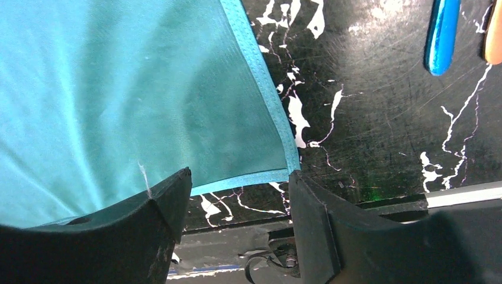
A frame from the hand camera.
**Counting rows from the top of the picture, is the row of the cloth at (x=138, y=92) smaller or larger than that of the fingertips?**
smaller

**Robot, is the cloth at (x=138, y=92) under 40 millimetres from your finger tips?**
no

